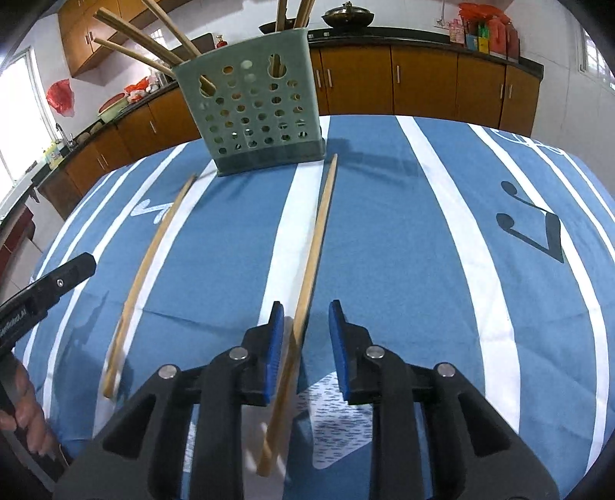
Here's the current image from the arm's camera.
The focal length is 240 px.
Is it the case that pixel 369,222 is closer to the camera than pixel 167,141? Answer: Yes
Which one's nearer, pixel 246,262 or pixel 447,301? Answer: Pixel 447,301
Find the distance between pixel 208,346 and the camera. Answer: 127 mm
How far is pixel 283,364 to pixel 246,262? Answer: 78 mm
Please tell me the depth of pixel 143,178 as seen from the camera. Answer: 320 mm
